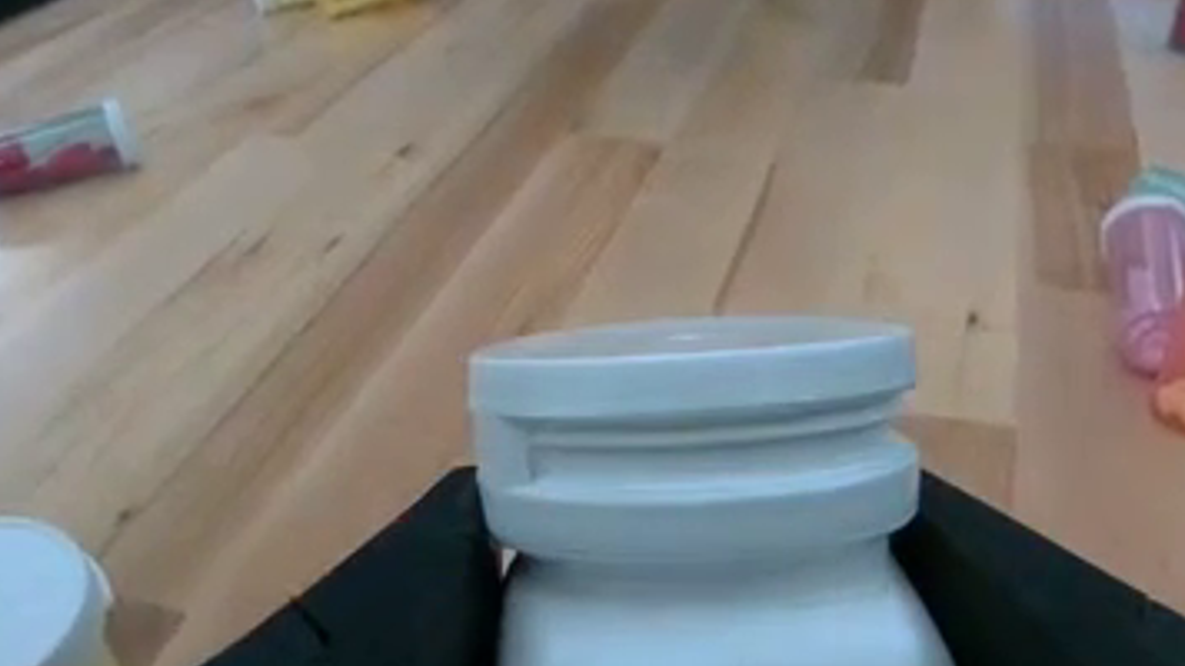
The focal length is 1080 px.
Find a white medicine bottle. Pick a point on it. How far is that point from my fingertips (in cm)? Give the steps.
Where the fingertips would meet: at (680, 522), depth ≈ 11.0 cm
White medicine bottle: at (710, 597), depth ≈ 8.2 cm
Forward = object depth - fingertip depth = 8.2 - 11.0 = -2.8 cm
Right of the fingertips ≈ 0.0 cm
Down from the fingertips ≈ 0.1 cm
Straight-line distance = √(forward² + right² + down²) = √((-2.8)² + 0.0² + 0.1²) = 2.8 cm
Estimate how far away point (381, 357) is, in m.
0.326
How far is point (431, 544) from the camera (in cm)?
8.7
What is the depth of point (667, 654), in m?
0.079
